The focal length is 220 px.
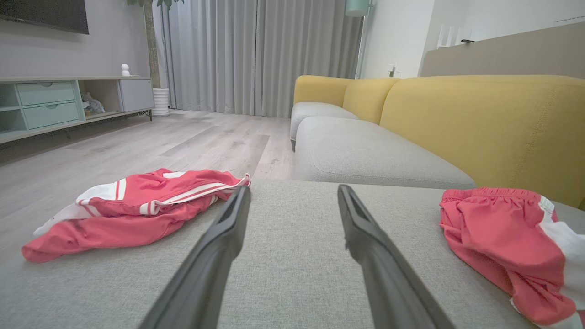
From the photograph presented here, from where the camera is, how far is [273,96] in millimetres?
3584

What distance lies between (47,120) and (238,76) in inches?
97.01

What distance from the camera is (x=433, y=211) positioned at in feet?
1.258

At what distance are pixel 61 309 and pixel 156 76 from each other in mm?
3416

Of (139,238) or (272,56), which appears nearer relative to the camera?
(139,238)

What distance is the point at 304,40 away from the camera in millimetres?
3303

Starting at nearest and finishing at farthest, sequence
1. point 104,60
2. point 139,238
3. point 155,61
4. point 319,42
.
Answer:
1. point 139,238
2. point 104,60
3. point 155,61
4. point 319,42

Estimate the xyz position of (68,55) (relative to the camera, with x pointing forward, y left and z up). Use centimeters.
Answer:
(186.3, 199.0, 105.8)

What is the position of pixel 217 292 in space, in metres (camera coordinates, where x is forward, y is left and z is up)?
(0.068, 0.023, -0.037)

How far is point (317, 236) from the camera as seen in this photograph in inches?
11.82

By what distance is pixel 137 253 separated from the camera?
0.838 ft

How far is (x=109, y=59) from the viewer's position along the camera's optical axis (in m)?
2.313

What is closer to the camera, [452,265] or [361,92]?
[452,265]

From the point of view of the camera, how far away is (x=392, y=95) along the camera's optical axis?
59.18 inches

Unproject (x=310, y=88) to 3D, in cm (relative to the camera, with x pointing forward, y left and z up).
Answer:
(278.3, -21.5, 107.5)

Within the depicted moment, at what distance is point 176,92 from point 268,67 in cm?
151.8

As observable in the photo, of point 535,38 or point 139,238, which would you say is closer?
point 139,238

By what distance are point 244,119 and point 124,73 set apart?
1.455 m

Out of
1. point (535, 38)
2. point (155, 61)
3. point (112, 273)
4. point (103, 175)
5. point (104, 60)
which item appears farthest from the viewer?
point (155, 61)

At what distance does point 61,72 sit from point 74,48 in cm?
28.2

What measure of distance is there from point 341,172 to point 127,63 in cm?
312.6

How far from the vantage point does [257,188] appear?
0.431 meters

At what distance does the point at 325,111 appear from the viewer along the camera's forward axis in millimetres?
1943
